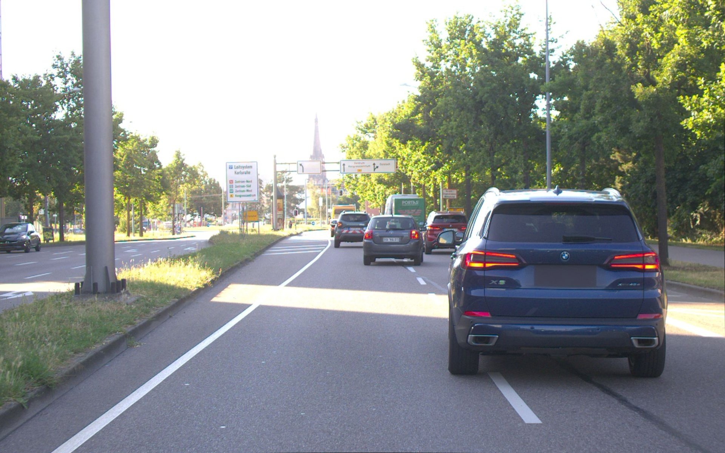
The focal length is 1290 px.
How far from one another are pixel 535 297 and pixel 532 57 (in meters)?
41.5

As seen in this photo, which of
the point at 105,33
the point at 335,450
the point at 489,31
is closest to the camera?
the point at 335,450

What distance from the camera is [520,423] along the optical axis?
373 inches

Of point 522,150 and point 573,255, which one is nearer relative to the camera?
point 573,255

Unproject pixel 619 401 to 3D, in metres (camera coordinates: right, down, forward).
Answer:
(2.19, 1.50, 10.90)

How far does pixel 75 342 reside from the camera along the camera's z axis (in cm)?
1277

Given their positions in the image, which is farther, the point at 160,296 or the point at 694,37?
the point at 694,37

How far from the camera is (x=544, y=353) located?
10.5 m

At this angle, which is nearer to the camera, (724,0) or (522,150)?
(724,0)

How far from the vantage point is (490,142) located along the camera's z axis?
2385 inches

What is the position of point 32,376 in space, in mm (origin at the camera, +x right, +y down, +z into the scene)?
(-2517, 1184, 9938)

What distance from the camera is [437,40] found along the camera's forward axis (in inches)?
2796

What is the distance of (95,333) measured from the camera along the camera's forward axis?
44.5 ft

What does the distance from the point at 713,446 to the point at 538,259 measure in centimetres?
237

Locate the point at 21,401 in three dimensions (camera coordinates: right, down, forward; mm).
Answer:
(-2402, 1269, 9184)

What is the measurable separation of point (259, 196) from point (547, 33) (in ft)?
61.3

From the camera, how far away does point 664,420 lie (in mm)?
9929

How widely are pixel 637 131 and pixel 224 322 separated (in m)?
16.4

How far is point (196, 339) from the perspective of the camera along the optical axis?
50.4 feet

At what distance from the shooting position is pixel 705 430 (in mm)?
9338

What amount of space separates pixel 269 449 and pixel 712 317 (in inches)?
493

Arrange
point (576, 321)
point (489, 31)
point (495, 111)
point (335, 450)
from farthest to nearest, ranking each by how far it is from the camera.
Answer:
point (489, 31) > point (495, 111) > point (576, 321) > point (335, 450)

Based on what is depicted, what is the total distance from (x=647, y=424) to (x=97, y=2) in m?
11.2
